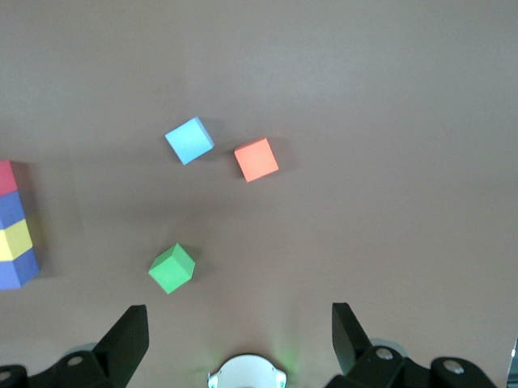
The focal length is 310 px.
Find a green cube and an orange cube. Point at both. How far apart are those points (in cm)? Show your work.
Green cube: pixel (171, 270), depth ≈ 61.1 cm
Orange cube: pixel (256, 159), depth ≈ 56.1 cm
Difference in the image plane ≈ 26.8 cm
Depth difference = 61.1 - 56.1 = 5.0 cm
Total distance = √(difference in the image plane² + depth difference²) = √(26.8² + 5.0²) = 27.3 cm
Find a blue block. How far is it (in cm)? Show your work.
Location: (189, 141)
Edge pixels: (174, 150), (206, 131)
Size in pixels = √((206 - 174)² + (150 - 131)²) = 37 px
Actual size ≈ 6.5 cm
Depth = focal length · actual size / size in pixels = 310 · 6.5 / 37 = 54.5 cm
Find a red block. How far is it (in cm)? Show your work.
Location: (8, 183)
Edge pixels: (8, 161), (8, 192)
Size in pixels = 192 - 161 = 31 px
Actual size ≈ 6.1 cm
Depth = focal length · actual size / size in pixels = 310 · 6.1 / 31 = 61.0 cm
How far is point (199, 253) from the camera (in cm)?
66.8
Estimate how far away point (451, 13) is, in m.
0.56
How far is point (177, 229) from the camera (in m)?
0.65
